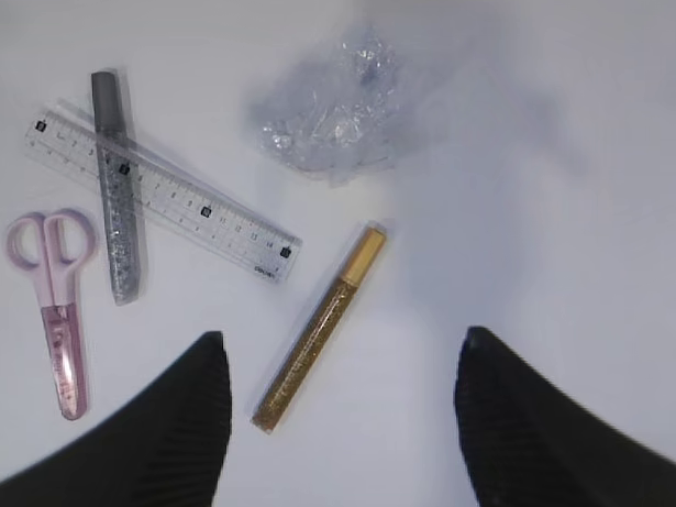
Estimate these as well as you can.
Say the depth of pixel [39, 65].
12 inches.
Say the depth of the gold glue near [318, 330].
12 inches.
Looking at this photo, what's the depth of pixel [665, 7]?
11 inches.
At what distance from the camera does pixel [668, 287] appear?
11 inches.
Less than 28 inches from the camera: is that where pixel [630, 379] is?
Yes.
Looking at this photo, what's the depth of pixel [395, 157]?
12 inches.
